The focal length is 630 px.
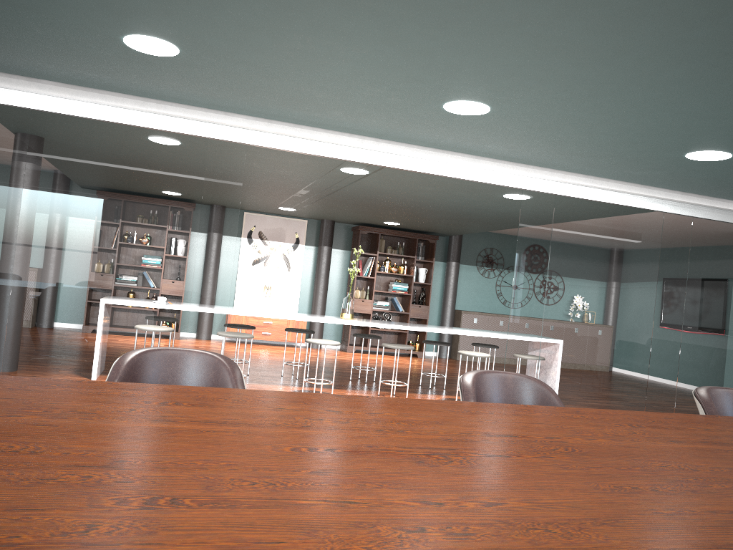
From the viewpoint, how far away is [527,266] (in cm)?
471

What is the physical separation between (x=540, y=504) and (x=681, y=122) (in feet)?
9.08

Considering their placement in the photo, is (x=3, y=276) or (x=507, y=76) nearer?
(x=507, y=76)

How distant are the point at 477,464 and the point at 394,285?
8.89 metres

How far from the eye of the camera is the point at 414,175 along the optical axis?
5.42 metres

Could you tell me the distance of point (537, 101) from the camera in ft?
10.2

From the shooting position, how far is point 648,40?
230cm

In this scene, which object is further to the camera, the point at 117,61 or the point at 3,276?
the point at 3,276

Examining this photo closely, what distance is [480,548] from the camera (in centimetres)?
84

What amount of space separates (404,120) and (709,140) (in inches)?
66.0

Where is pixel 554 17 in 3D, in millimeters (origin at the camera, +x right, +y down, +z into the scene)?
(651, -892, 2199)

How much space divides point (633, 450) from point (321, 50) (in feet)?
6.64

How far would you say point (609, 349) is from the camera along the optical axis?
4907 millimetres

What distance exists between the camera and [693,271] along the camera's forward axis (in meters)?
5.12

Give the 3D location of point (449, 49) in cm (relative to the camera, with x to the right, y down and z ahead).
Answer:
(34, -92, 259)

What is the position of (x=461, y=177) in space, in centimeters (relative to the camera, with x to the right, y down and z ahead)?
(68, -70, 453)

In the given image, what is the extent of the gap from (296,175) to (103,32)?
330cm

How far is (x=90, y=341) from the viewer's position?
387 cm

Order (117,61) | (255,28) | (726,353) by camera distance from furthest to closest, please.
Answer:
(726,353), (117,61), (255,28)

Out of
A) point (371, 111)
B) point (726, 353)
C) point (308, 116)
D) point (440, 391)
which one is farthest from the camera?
point (440, 391)

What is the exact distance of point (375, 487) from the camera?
41.4 inches

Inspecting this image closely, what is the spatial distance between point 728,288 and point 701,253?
40 cm

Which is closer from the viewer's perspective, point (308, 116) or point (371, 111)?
point (371, 111)
